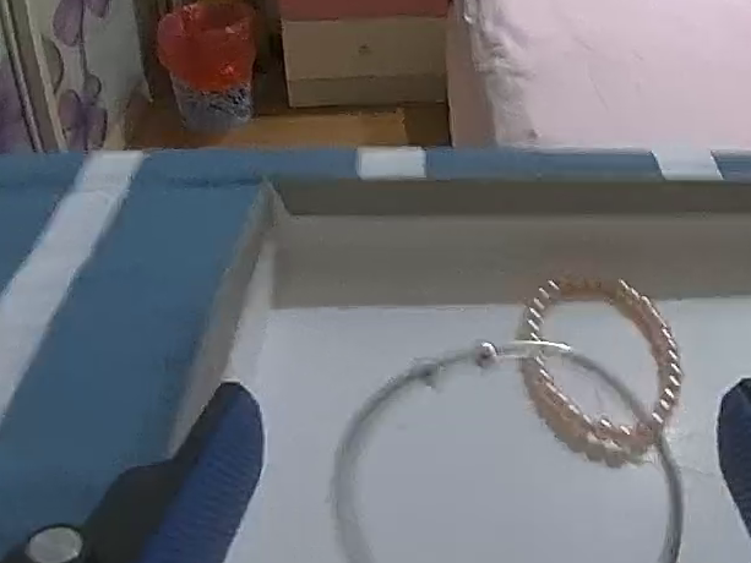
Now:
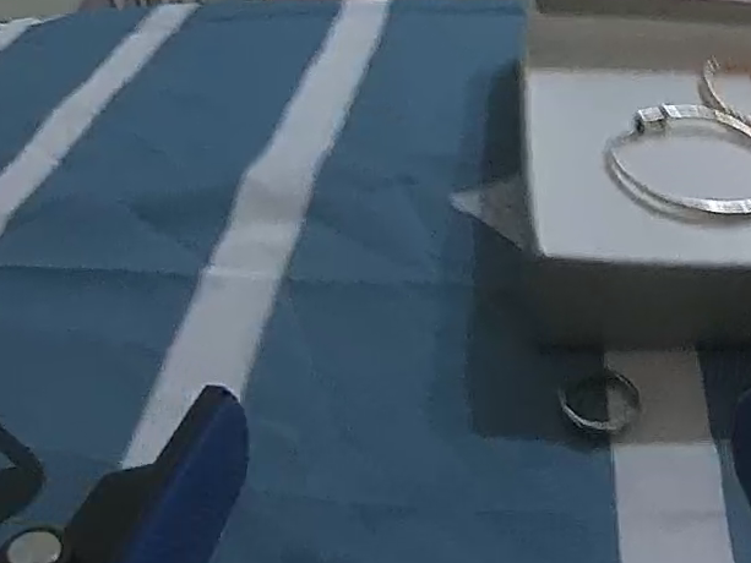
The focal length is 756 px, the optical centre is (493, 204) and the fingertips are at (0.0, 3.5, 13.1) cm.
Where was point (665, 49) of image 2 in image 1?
[478, 262]
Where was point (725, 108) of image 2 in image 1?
[555, 381]
